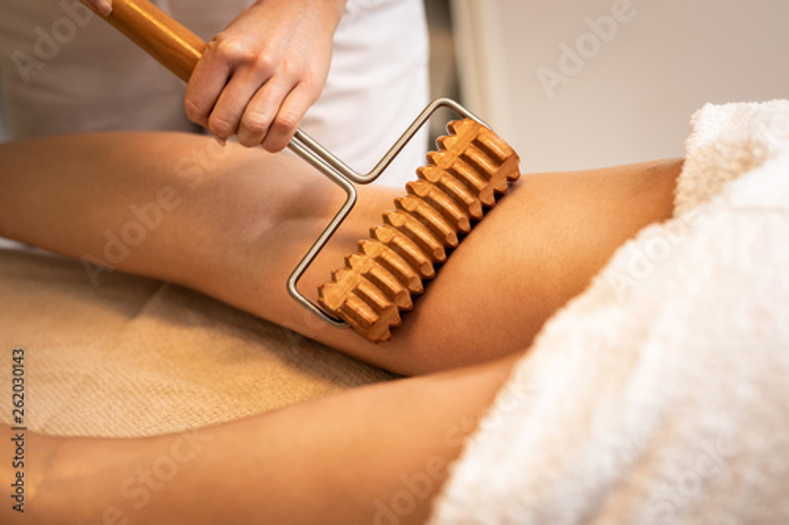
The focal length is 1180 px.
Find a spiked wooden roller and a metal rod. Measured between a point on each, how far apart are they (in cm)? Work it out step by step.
Spiked wooden roller: pixel (420, 229), depth ≈ 74.2 cm
Metal rod: pixel (351, 189), depth ≈ 76.6 cm
Offset across the image ≈ 5.2 cm
Depth offset = 76.6 - 74.2 = 2.4 cm
Distance = √(offset across the image² + depth offset²) = √(5.2² + 2.4²) = 5.7 cm
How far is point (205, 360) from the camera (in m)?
0.836
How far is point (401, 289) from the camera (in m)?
0.732
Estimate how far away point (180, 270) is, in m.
0.864
